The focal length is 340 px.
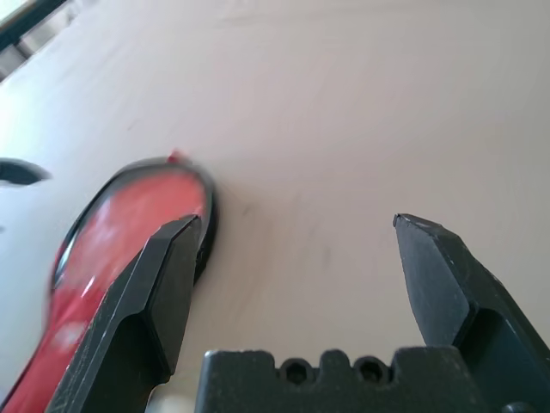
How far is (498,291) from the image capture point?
0.260 ft

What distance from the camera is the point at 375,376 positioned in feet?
0.208

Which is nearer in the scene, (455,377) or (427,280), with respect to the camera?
(455,377)

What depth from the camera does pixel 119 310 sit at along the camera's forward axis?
0.078m

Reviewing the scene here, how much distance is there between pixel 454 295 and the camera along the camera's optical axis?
0.083 metres

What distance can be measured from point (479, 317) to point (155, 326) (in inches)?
2.98

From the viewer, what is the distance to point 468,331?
0.259ft

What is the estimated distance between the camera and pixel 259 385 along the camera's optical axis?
2.28 inches

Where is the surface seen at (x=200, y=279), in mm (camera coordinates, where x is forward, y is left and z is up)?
(303, 62, -65)

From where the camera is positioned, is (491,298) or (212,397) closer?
(212,397)

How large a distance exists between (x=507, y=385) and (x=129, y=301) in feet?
0.282

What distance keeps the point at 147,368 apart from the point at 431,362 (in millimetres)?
66

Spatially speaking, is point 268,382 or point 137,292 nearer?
point 268,382

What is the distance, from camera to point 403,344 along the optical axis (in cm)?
22.0

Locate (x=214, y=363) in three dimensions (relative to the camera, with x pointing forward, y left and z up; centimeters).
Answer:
(6.2, 1.0, -2.9)

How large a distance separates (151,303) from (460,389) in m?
0.066

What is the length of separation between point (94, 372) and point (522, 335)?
8.6 centimetres

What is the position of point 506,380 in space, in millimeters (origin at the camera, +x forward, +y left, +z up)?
(72, -50, -37)

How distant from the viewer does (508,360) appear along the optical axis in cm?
7.1

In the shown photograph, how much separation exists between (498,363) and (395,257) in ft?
0.626

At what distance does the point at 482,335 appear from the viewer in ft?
0.255
